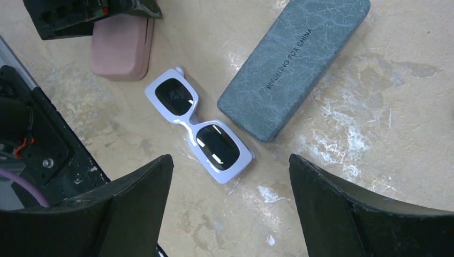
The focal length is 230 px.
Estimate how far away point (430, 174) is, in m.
0.209
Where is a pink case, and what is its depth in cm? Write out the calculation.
Position in the image: (123, 31)
Opposite edges: (91, 44), (150, 50)
Size in the image = sqrt((150 - 91)^2 + (50 - 44)^2) = 59 px
Real size ≈ 7.4 cm
Distance = focal length * real size / size in the image = 230 * 7.4 / 59 = 28.8 cm
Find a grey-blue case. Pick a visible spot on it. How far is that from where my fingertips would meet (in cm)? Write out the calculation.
Where the fingertips would meet: pixel (228, 173), depth ≈ 14.8 cm
Grey-blue case: pixel (304, 39), depth ≈ 21.4 cm
Forward = object depth - fingertip depth = 21.4 - 14.8 = 6.6 cm
Right of the fingertips ≈ 7.0 cm
Down from the fingertips ≈ -11.1 cm
Straight-line distance = sqrt(forward^2 + right^2 + down^2) = sqrt(6.6^2 + 7.0^2 + (-11.1)^2) = 14.7 cm
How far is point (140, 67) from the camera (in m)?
0.284
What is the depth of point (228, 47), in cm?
27.2
